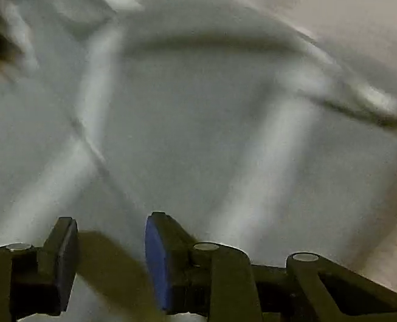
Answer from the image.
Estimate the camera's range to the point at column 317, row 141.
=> 6 inches
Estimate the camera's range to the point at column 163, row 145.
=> 7 inches
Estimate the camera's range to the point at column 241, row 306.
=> 3 inches
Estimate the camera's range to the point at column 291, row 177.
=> 6 inches
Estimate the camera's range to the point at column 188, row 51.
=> 7 inches
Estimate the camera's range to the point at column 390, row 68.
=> 6 inches
